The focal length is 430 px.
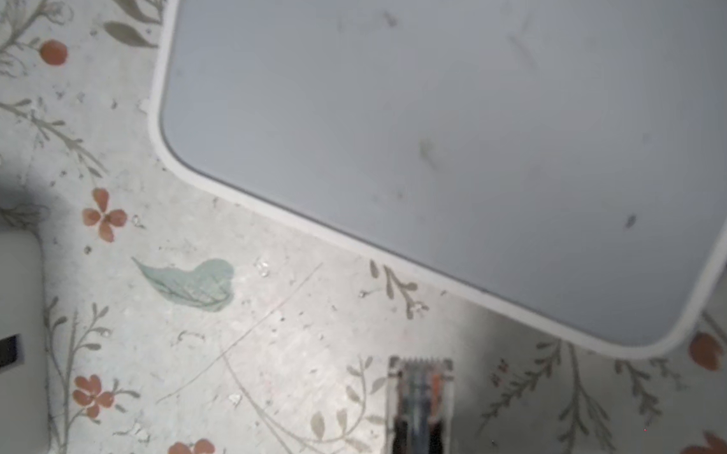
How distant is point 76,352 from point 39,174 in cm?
4.6

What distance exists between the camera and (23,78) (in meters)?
0.123

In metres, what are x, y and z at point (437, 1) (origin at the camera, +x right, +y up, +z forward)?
(0.012, 0.034, 0.071)

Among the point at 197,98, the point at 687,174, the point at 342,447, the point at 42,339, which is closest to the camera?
the point at 687,174

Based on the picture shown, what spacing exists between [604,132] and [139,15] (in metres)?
0.106

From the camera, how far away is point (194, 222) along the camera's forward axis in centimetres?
11.4

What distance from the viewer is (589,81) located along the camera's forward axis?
66 mm

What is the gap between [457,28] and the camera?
2.78 inches

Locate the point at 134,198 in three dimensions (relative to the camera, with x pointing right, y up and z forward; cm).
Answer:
(-5.7, 0.6, 11.8)

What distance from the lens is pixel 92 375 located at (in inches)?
5.10

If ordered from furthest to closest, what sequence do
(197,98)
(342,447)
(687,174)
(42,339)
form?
(42,339)
(342,447)
(197,98)
(687,174)

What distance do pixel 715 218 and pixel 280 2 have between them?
0.079 metres

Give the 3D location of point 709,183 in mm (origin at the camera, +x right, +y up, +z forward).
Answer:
(54, 6, 62)

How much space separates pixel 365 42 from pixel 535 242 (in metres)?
0.043

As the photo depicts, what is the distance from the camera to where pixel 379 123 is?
0.076 meters

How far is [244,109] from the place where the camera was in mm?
83

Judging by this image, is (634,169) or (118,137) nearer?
(634,169)

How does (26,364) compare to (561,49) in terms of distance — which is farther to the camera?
(26,364)

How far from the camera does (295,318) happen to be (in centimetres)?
10.9

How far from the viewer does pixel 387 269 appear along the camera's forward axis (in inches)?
3.98

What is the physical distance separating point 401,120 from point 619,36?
0.036 meters

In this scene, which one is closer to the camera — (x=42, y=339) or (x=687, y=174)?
(x=687, y=174)

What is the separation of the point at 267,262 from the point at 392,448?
5.3 centimetres
